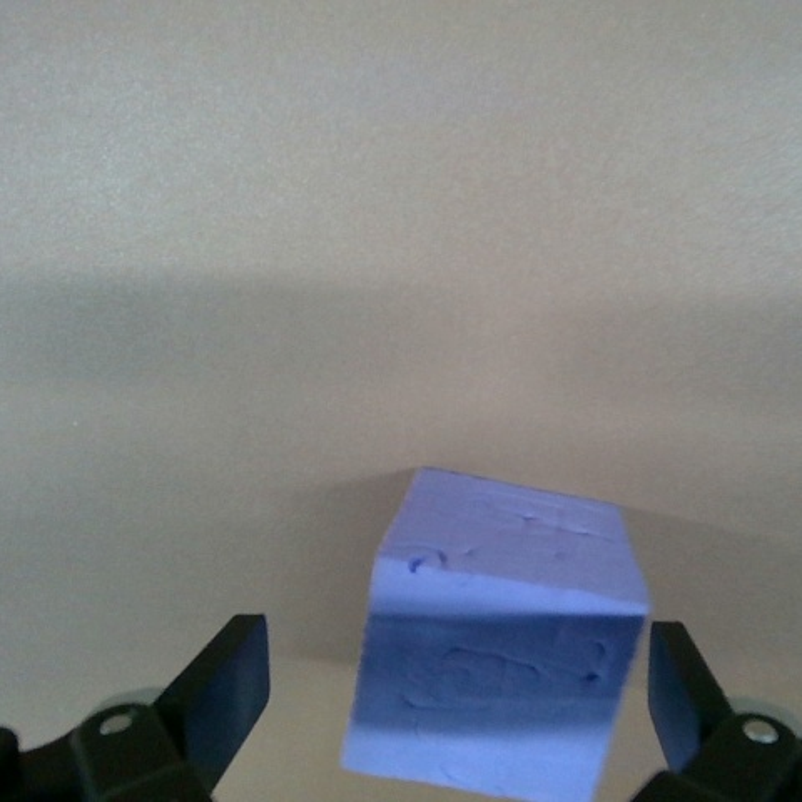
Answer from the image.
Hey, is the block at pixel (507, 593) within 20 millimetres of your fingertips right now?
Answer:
No
